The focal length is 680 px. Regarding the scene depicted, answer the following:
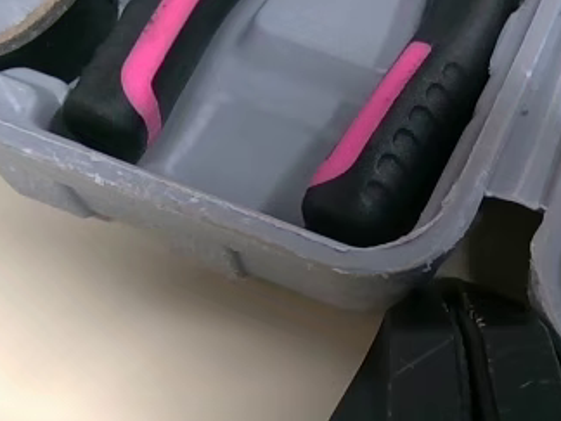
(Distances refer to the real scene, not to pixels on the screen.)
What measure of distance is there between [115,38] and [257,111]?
0.91 inches

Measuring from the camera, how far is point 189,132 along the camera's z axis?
0.108 metres

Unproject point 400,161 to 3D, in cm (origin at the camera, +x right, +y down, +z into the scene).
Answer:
(1.6, -0.7, 9.2)

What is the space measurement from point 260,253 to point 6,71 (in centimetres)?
5.0

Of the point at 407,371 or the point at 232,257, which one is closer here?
the point at 407,371

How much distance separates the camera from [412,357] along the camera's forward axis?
7.3 cm

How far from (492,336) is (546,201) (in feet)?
0.065

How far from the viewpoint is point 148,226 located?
0.331 ft

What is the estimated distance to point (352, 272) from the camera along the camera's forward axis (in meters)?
0.080

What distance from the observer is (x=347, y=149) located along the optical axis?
95 mm

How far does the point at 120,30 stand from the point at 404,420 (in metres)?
0.074

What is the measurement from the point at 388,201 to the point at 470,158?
1.2cm

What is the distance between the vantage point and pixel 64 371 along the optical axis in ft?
0.329

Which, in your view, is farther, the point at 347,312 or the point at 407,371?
the point at 347,312

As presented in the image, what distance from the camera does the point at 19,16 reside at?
0.394 ft

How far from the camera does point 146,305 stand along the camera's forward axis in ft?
0.336

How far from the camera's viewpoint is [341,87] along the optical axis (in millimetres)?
109

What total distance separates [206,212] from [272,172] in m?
0.018

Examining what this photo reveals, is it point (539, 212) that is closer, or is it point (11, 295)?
point (539, 212)

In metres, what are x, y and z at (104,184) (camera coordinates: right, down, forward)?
(-0.023, -0.003, 0.094)

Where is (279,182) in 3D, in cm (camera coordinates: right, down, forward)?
(0.0, -0.4, 10.3)
